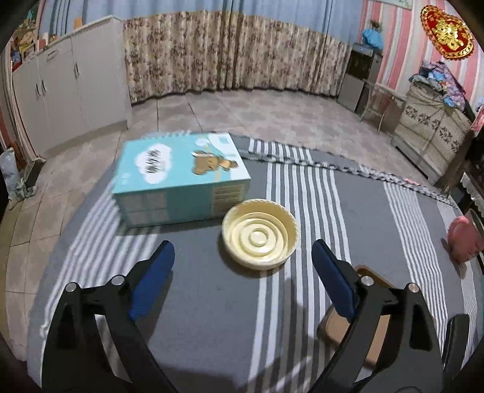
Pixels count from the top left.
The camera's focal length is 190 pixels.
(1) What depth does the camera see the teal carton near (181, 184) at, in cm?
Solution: 12.4 cm
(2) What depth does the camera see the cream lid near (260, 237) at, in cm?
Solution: 13.8 cm
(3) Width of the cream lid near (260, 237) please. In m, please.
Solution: 0.058 m
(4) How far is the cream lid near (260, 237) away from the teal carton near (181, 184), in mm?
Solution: 69 mm
